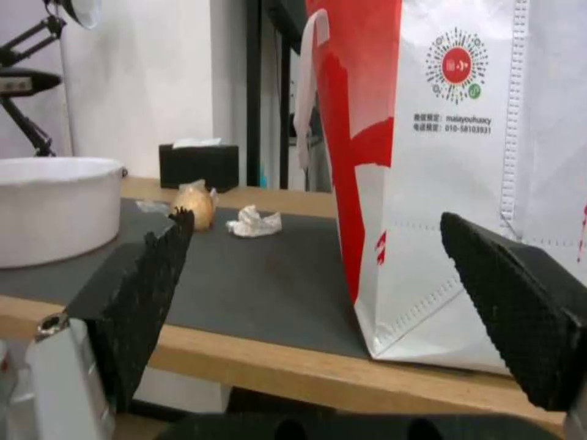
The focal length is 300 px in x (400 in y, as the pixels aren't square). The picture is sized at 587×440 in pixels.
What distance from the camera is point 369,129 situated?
0.870 ft

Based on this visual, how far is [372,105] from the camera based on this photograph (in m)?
0.261

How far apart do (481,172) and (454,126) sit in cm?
3.5

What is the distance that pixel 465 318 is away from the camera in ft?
0.798

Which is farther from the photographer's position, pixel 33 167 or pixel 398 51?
pixel 33 167

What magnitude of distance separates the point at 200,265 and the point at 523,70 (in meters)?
0.396

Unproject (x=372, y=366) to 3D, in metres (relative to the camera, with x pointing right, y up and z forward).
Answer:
(0.067, -0.097, 0.260)

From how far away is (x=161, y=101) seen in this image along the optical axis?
99.0 cm

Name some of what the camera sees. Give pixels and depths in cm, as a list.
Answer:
- takeout bag (465, 184): 23.8 cm

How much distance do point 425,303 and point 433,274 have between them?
0.020 metres

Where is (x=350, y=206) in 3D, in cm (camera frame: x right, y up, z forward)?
(5.3, 0.9, 29.1)

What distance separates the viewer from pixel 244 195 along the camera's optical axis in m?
0.848

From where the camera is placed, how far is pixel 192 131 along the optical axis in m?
0.991

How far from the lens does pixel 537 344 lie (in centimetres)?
7.7

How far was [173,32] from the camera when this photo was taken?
938 millimetres

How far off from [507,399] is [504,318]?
0.629 feet

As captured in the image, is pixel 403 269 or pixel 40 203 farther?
pixel 40 203

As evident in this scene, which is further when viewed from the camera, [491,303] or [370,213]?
[370,213]
